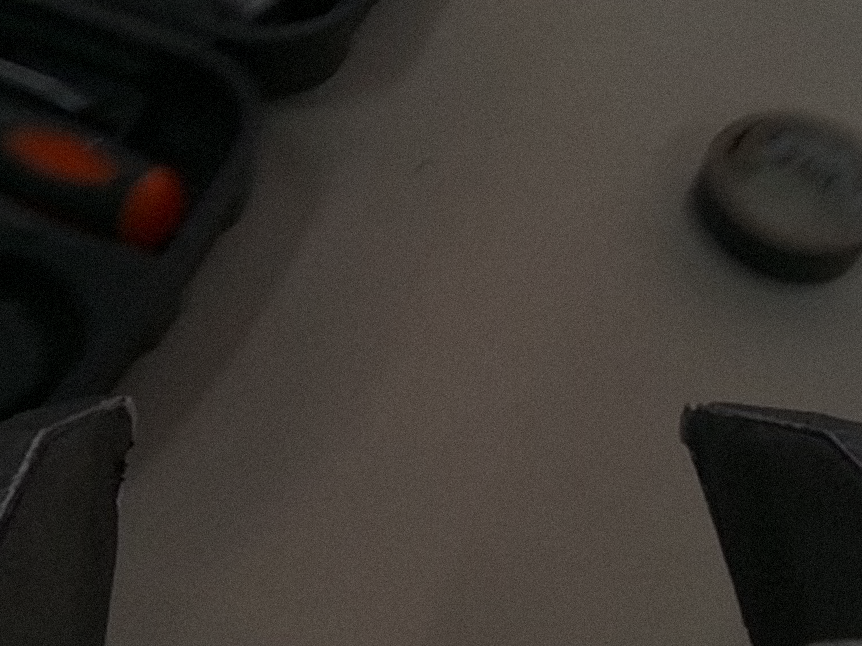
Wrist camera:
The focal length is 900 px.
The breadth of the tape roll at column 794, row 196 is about 5.3 cm.
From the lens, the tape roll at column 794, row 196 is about 26.1 cm away.
